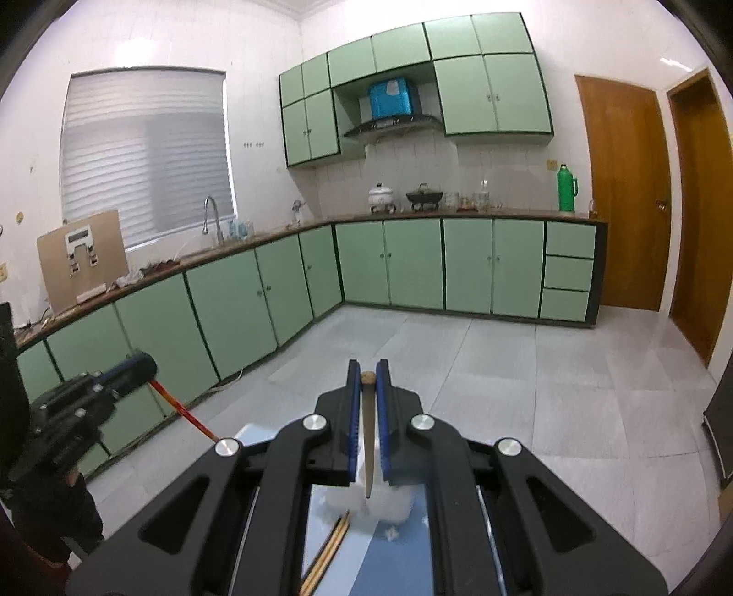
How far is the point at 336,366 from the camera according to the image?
1.691 meters

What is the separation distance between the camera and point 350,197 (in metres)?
2.775

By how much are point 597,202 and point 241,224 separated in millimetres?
2970

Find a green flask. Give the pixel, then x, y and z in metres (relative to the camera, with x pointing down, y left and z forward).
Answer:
(567, 188), at (-0.733, -1.320, 1.392)

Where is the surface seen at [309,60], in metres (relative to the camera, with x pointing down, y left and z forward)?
(-2.246, 0.536, 1.886)

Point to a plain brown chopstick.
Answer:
(367, 440)

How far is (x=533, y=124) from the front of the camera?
136.3cm

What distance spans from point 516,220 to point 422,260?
30.23 inches

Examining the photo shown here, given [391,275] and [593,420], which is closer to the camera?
[593,420]

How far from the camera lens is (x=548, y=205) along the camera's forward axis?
1.880 m

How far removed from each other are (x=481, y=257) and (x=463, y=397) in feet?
3.326

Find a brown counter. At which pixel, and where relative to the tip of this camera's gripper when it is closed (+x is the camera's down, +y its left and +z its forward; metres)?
(458,215), offset (-0.618, -0.629, 1.676)

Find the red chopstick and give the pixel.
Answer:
(183, 407)

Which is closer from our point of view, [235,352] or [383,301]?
[235,352]

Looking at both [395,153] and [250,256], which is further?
[395,153]

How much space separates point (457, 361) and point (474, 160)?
1665mm

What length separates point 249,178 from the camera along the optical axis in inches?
84.63

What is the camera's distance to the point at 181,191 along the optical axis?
1.632 meters

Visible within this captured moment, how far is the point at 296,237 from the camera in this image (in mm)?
1979

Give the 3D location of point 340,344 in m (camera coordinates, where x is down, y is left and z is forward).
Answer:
(0.314, 0.182, 1.928)

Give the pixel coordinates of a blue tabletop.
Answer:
(398, 564)

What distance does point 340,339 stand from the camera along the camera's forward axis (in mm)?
2008

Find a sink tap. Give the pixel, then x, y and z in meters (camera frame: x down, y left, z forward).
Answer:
(219, 231), at (-0.496, 1.081, 1.812)
